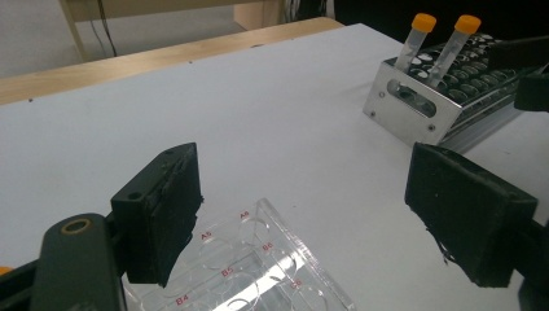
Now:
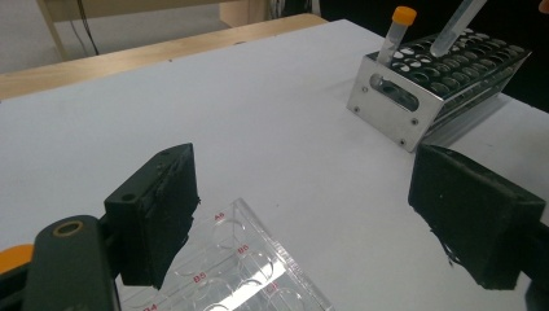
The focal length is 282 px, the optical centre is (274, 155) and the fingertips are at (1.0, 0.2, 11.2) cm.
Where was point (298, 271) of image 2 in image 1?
[320, 269]
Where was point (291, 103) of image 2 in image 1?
[308, 106]
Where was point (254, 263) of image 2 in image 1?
[277, 260]
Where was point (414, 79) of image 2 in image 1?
[432, 86]
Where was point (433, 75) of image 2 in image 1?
[450, 82]
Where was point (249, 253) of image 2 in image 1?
[273, 250]
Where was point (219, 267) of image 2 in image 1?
[240, 263]
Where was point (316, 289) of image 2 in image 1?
[338, 287]
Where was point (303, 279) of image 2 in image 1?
[325, 277]
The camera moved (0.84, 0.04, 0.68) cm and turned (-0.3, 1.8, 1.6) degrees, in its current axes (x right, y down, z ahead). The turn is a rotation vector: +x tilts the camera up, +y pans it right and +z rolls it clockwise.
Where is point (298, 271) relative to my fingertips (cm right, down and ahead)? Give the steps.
Match in image 1: (320, 269)
Lens distortion: small
With the camera's turn undone = (320, 269) rotated by (0.3, -1.8, -1.6) degrees = (314, 266)
Disparity in x = 314 - 298 = 16 px
Pixels from centre = 314 - 274 = 40 px
Depth = (focal length * move right - pixels from centre * move ahead) / disparity = (282 * 0.84 - 40 * 0.68) / 16 = (236.88 - 27.2) / 16 = 209.68 / 16 = 13.1 cm
Right of the camera = (x - centre x) * depth / focal length = (298 - 274) * 13.1 / 282 = 1.1 cm
Down from the camera = (y - centre y) * depth / focal length = (271 - 155) * 13.1 / 282 = 5.4 cm
Offset = (right, down, depth) - fingertips = (1.1, 5.4, 13.1) - (1.0, 0.2, 11.2) = (0.1, 5.2, 1.9) cm
Between the fingers? no
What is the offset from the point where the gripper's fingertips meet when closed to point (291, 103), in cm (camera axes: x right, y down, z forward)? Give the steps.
Match in image 1: (308, 106)
Lens distortion: small
With the camera's turn undone = (308, 106) rotated by (0.3, -1.8, -1.6) degrees = (298, 104)
Disparity in x = 298 - 291 = 7 px, too small to triangulate
Estimated depth ~ 36.7 cm
Right of the camera ~ 2.3 cm
Down from the camera ~ -6.9 cm
Offset = (right, down, depth) - fingertips = (2.3, -6.9, 36.7) - (1.0, 0.2, 11.2) = (1.3, -7.1, 25.5) cm
Between the fingers? no
